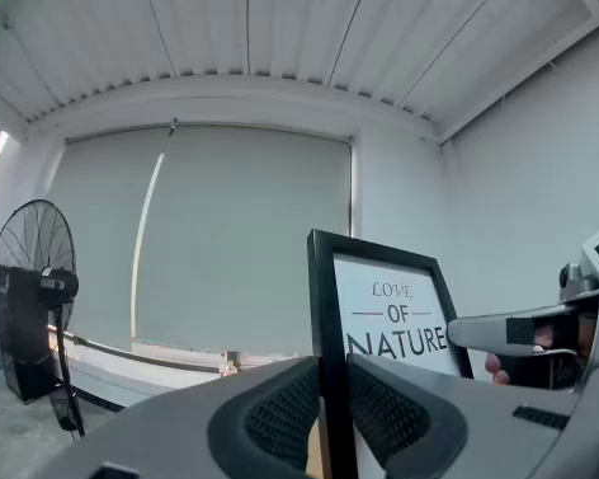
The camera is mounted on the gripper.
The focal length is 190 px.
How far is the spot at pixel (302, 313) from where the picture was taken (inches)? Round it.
The camera is 64 inches from the spot at pixel (302, 313).
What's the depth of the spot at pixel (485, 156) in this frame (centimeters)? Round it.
The spot at pixel (485, 156) sits about 139 centimeters away.
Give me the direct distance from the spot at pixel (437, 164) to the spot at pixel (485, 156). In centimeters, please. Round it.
approx 59 centimeters
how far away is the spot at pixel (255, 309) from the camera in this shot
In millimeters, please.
That's 1607 millimeters.
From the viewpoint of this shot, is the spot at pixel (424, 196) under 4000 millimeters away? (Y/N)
Y.
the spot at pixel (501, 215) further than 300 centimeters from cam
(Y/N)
N.
